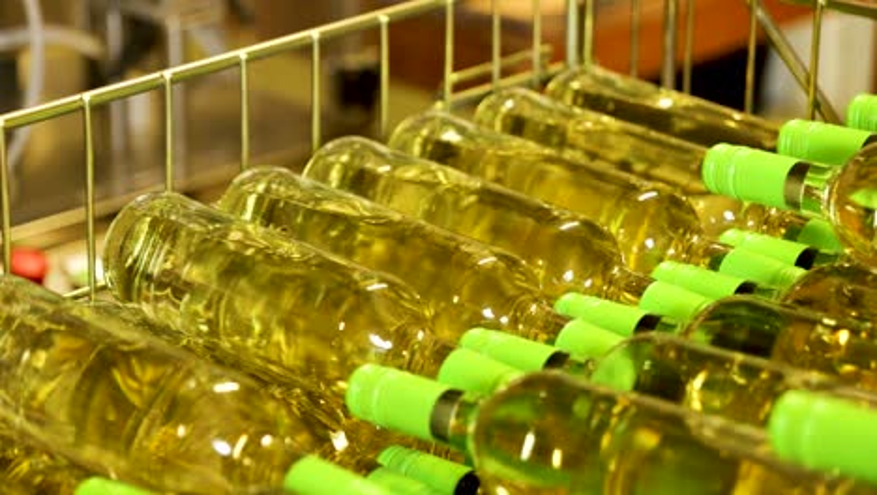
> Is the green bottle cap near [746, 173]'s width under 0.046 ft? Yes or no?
No.
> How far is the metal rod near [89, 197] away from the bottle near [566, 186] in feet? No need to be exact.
Best guess: 1 ft.
